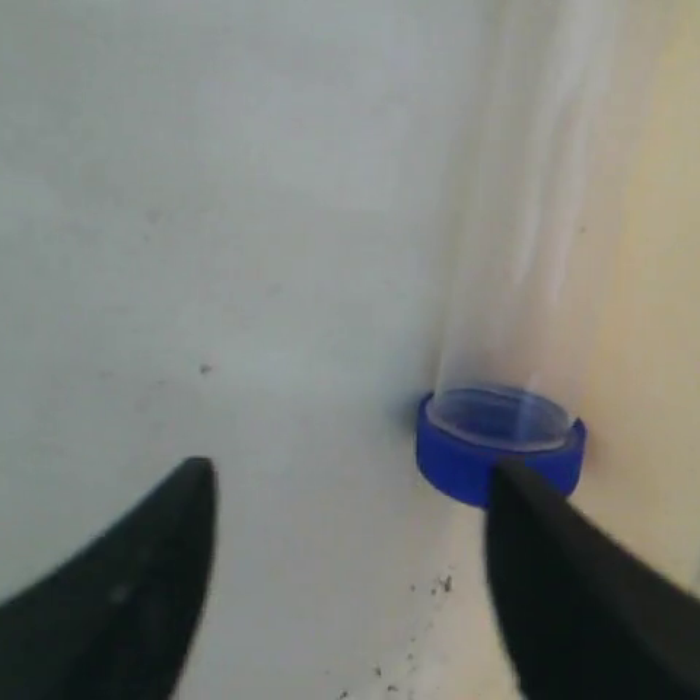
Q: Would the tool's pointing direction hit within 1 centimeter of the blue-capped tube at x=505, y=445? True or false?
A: False
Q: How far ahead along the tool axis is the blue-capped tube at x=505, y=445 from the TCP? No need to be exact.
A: Close to 3 centimeters.
